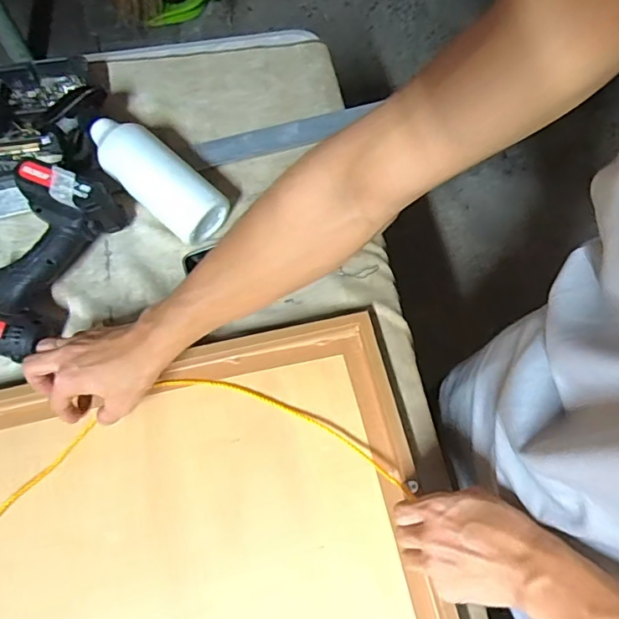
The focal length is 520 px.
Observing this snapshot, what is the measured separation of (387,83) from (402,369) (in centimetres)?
151.1

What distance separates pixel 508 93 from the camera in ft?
0.785

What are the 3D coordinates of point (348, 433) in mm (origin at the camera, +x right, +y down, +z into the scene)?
(38, 122, 516)

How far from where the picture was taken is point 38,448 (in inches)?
20.17

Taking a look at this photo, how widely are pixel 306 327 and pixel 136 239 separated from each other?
0.238 metres

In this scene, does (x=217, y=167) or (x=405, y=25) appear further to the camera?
(x=405, y=25)

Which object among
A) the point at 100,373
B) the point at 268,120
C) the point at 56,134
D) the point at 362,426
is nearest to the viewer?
the point at 100,373

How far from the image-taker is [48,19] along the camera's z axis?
5.609 feet

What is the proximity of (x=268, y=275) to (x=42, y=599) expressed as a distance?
354mm

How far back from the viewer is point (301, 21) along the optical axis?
1.863m

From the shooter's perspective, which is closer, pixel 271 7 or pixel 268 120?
pixel 268 120

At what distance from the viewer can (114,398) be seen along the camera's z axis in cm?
46.8

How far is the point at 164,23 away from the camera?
183.9 centimetres

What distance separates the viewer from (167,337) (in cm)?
43.5

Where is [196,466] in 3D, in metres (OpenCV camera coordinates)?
(-0.109, 0.152, 0.511)

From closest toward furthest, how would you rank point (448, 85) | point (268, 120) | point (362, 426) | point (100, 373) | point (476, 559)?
point (448, 85)
point (476, 559)
point (100, 373)
point (362, 426)
point (268, 120)

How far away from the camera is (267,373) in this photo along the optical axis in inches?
21.29

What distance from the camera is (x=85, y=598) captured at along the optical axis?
47.9 cm

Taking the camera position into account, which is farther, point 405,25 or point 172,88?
point 405,25

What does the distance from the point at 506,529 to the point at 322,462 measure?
0.187m

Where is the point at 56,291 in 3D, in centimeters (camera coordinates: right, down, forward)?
(-28.6, -2.0, 59.6)

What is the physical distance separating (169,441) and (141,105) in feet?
1.463

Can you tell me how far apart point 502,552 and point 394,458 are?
14.3 cm
